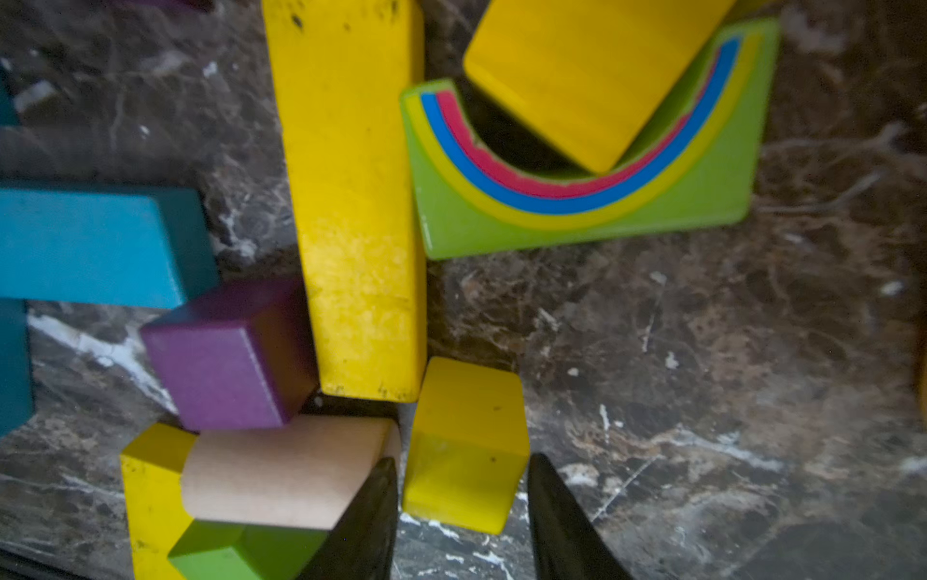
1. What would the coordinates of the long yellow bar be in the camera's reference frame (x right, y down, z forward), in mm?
-24, -18, 74
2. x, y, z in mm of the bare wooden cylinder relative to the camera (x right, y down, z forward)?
-52, 51, 95
